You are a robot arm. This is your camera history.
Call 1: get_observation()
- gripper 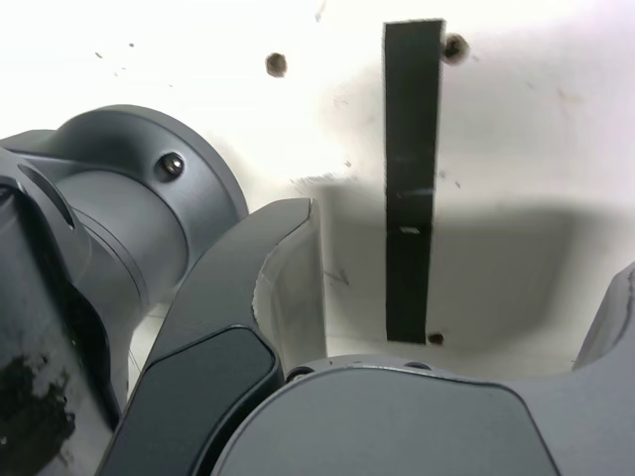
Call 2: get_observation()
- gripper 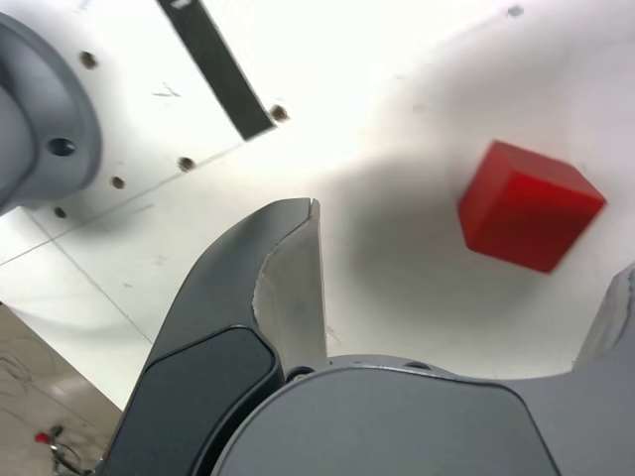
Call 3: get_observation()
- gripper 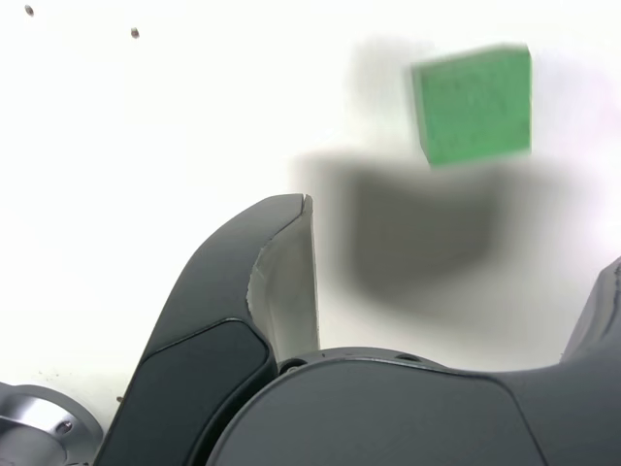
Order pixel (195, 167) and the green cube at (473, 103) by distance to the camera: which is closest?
The green cube at (473, 103)

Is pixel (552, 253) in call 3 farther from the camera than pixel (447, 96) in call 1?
Yes

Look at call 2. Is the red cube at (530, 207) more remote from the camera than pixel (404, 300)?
No

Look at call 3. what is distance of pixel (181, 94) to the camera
About 20.6 centimeters

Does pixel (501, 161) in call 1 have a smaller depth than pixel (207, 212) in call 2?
Yes

